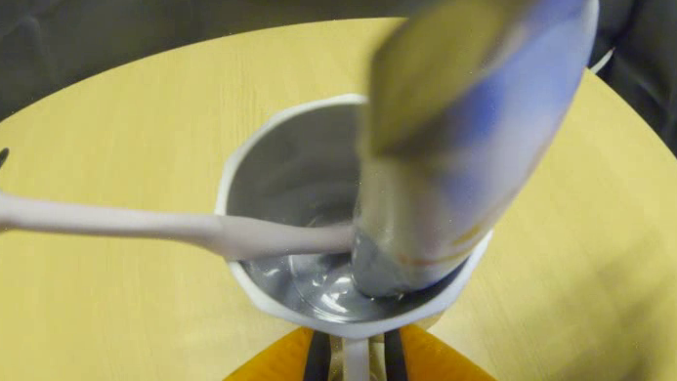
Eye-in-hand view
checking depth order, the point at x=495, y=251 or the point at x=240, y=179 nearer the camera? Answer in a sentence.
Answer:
The point at x=240, y=179 is nearer.
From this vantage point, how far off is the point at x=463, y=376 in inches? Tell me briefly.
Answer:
Approximately 3.3 in.
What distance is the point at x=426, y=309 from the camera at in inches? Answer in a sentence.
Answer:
The depth is 2.9 in.
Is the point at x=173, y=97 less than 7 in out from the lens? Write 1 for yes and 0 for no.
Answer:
0
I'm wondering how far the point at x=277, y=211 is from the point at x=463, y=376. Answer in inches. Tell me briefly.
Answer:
Approximately 3.7 in.
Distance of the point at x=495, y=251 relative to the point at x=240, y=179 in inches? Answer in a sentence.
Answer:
That's roughly 8.2 in.
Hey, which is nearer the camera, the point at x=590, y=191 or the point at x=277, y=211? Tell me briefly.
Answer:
the point at x=277, y=211
